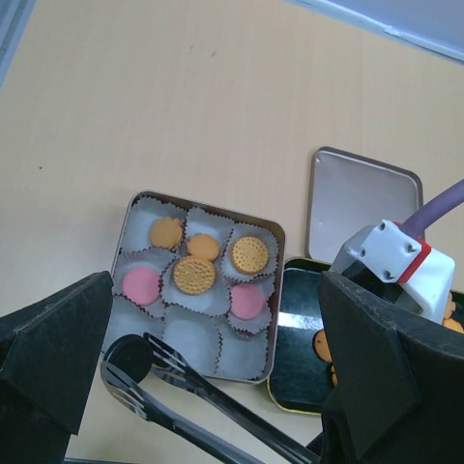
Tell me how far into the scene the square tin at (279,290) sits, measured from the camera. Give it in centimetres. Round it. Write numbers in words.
forty-three centimetres
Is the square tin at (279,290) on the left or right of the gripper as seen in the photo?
right
